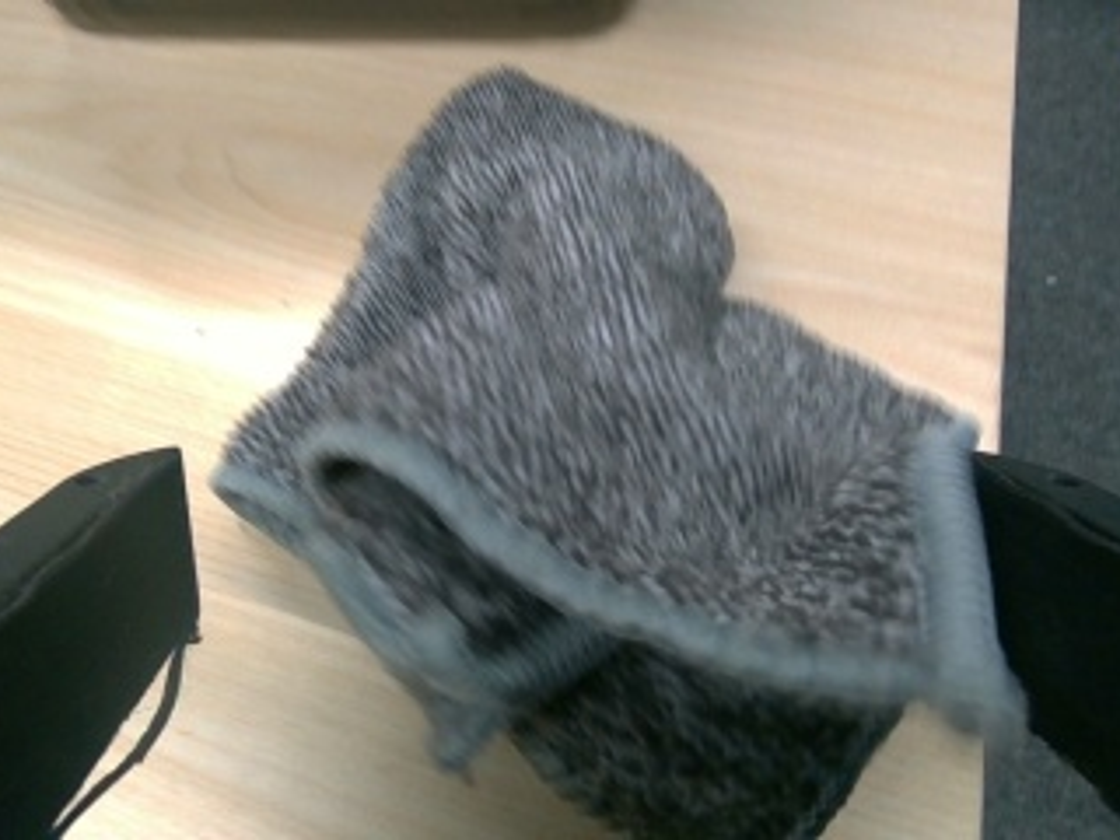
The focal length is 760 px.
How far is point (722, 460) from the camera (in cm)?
12.5
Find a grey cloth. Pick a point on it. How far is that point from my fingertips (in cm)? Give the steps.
Where the fingertips would meet: pixel (552, 464), depth ≈ 11.2 cm
Grey cloth: pixel (628, 474), depth ≈ 12.2 cm
Ahead = object depth - fingertip depth = 12.2 - 11.2 = 1.0 cm
Right of the fingertips ≈ 1.3 cm
Down from the fingertips ≈ 0.2 cm
Total distance = sqrt(ahead^2 + right^2 + down^2) = sqrt(1.0^2 + 1.3^2 + 0.2^2) = 1.7 cm
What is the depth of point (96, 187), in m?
0.215
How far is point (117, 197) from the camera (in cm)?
21.3
